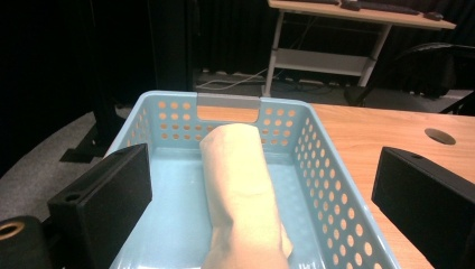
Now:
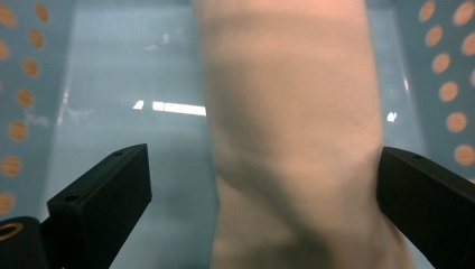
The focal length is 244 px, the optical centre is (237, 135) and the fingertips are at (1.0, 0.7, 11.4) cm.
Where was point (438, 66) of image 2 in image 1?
[315, 204]
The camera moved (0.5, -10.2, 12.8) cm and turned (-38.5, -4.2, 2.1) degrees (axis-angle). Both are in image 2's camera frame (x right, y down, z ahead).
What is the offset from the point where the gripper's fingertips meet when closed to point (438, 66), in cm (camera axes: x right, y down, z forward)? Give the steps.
Match in image 1: (315, 204)
Lens distortion: small
Without the rotation = (315, 204) rotated by (38.5, 4.2, -2.1) degrees = (340, 29)
Disparity in x = 340 - 438 = -98 px
Pixels from centre = 340 - 237 = 103 px
Depth = (focal length · move right - pixels from centre · move ahead) / disparity = (244 · 0.5 - 103 · 12.8) / (-98) = (122 - 1318.4) / (-98) = -1196.4 / (-98) = 12.2 cm
Right of the camera ≈ 10.2 cm
Down from the camera ≈ -3.5 cm
From the fingertips = (right, down, depth) - fingertips = (10.2, -3.5, 12.2) - (1.0, 0.7, 11.4) = (9.2, -4.2, 0.8) cm
Between the fingers? no
